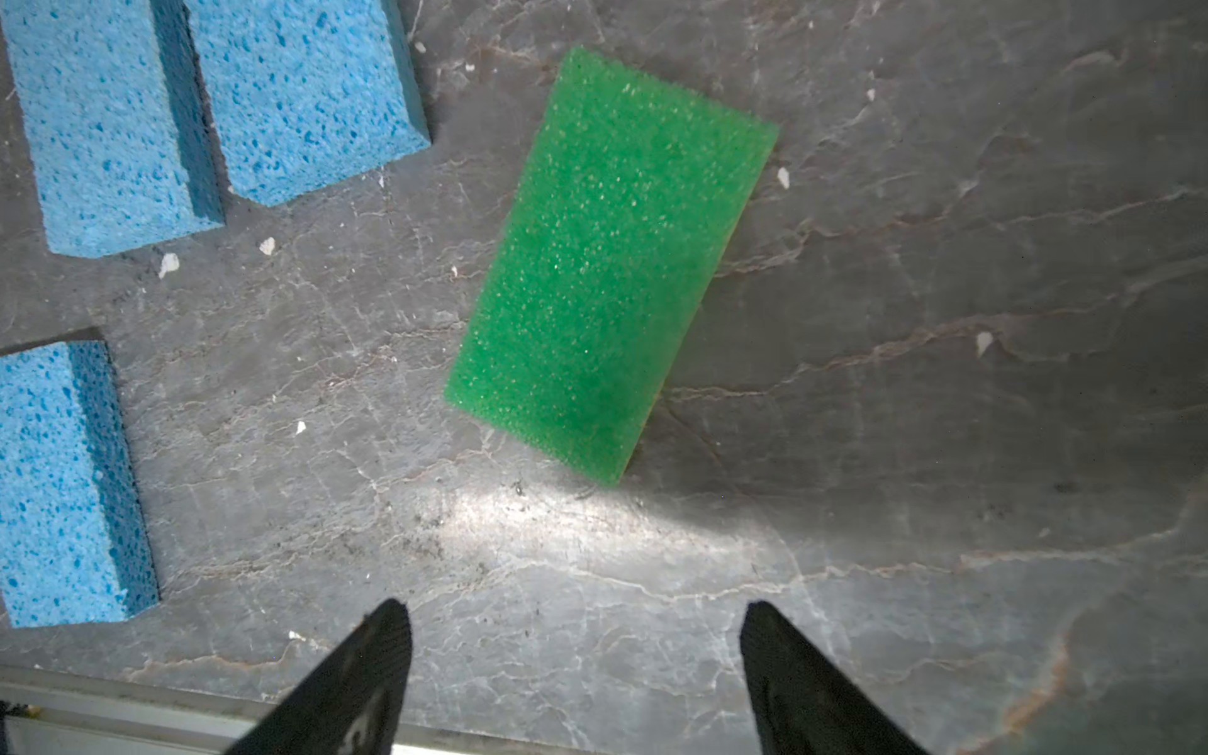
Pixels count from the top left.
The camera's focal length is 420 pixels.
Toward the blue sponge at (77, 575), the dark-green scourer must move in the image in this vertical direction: down.
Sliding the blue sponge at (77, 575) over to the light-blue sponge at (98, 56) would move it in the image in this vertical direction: up.
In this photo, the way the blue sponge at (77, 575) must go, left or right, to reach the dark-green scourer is right.
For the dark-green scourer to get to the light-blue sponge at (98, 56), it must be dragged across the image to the left.
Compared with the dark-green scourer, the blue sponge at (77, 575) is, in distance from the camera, farther.
